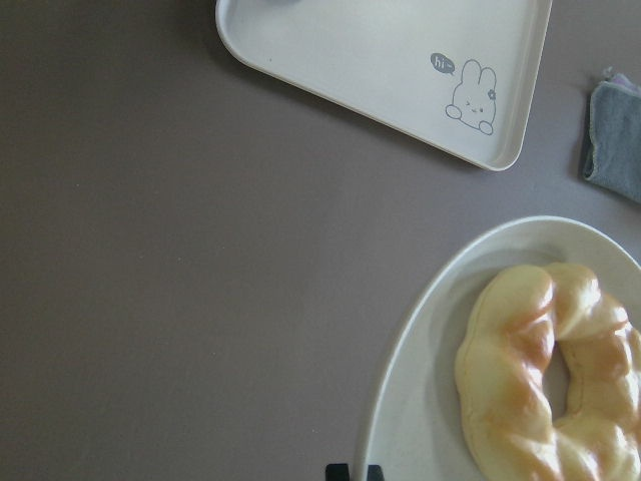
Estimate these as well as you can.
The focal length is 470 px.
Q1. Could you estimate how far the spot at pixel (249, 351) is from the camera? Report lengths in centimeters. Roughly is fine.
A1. Estimated at 35 centimeters.

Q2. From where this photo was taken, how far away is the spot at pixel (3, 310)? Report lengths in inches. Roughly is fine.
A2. 11 inches from the camera.

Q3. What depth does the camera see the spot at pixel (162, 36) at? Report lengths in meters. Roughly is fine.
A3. Around 0.32 meters.

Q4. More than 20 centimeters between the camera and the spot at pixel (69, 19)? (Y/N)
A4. Y

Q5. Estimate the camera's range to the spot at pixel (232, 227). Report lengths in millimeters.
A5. It's 347 millimeters away.

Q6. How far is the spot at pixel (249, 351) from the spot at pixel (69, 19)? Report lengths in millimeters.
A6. Just about 257 millimeters.

